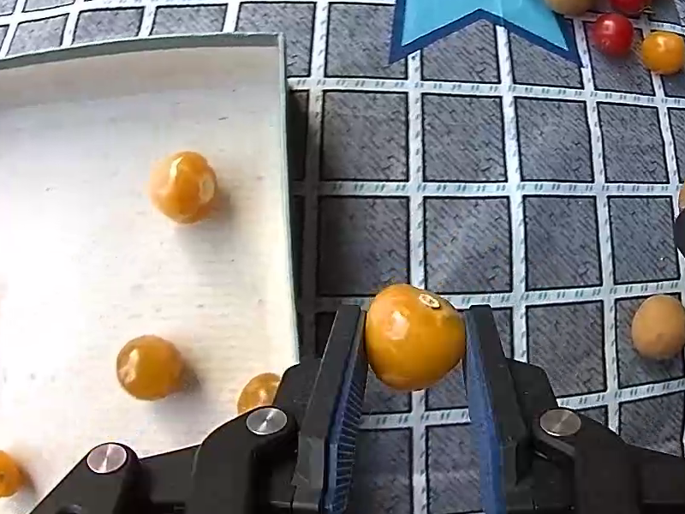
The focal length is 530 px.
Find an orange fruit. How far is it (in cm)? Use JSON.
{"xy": [415, 337], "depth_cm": 11.0}
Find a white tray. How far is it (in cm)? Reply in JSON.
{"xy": [68, 80], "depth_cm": 17.9}
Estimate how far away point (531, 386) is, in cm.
9.3
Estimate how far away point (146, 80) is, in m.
0.190
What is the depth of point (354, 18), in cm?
22.2
